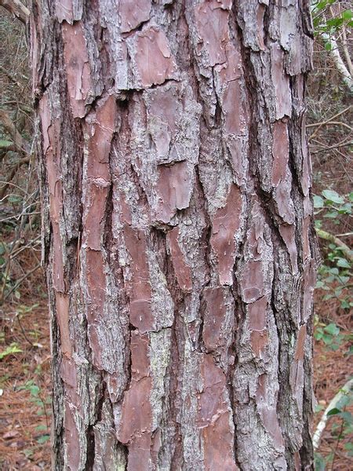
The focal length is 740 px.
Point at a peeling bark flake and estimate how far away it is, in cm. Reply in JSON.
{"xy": [227, 234], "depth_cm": 99.3}
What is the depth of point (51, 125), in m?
1.005
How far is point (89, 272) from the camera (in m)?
1.002
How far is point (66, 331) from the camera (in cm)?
103.8
